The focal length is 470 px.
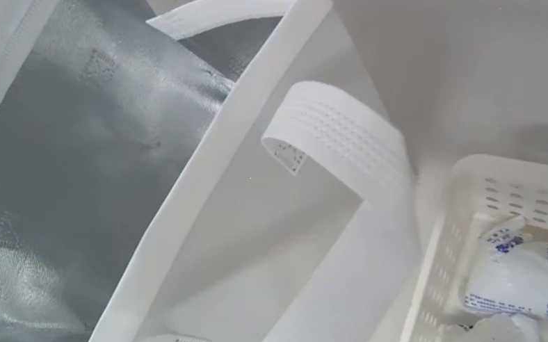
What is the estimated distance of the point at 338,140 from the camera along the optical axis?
15.8 cm

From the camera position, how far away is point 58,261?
0.29 metres

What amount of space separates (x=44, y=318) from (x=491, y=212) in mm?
326

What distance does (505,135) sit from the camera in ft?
1.31

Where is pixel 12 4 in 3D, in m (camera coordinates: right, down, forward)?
(-0.141, -0.083, 0.232)

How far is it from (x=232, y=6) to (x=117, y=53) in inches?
3.77

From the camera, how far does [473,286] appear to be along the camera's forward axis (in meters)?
0.34

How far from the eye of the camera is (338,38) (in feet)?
0.72

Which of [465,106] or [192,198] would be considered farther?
[465,106]

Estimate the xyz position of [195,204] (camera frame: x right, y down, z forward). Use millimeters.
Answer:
(-33, 12, 193)

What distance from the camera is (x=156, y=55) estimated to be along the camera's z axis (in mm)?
288

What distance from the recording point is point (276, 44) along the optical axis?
0.20 m

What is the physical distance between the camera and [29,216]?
10.66 inches

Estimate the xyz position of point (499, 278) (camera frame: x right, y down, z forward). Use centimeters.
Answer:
(14.6, 6.4, 33.0)

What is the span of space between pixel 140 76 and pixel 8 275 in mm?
139

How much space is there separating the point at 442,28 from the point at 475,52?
0.04 meters

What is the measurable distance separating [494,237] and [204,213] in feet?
0.78

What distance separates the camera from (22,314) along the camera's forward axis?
28.3 centimetres

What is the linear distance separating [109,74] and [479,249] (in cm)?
27.8
